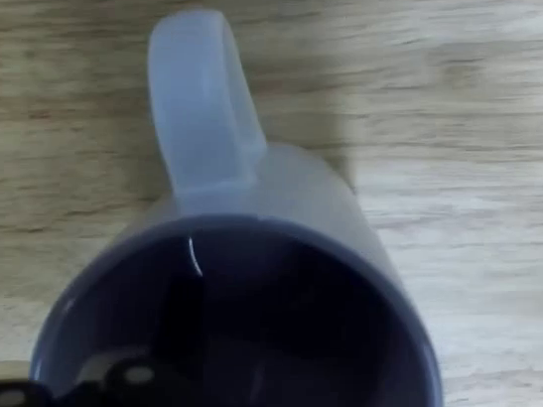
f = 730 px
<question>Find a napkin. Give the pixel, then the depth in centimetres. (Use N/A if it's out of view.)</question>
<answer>N/A</answer>
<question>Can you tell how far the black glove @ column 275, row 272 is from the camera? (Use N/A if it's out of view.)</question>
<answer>N/A</answer>
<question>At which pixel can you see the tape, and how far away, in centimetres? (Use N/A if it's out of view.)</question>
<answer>N/A</answer>
